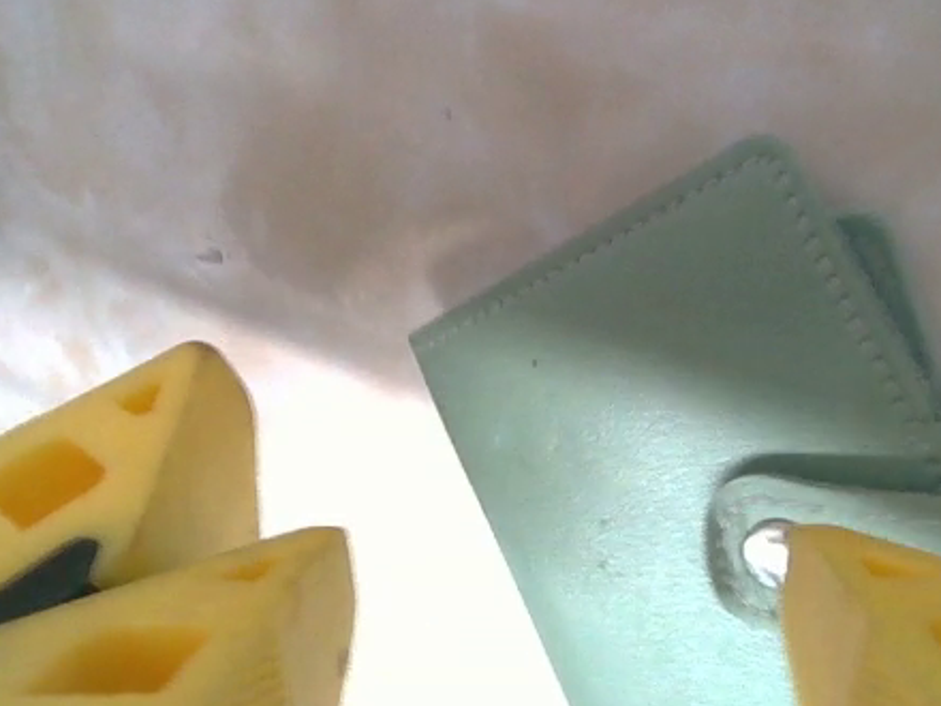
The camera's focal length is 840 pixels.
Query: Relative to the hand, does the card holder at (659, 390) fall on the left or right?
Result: right
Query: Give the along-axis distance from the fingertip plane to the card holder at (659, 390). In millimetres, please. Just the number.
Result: 40
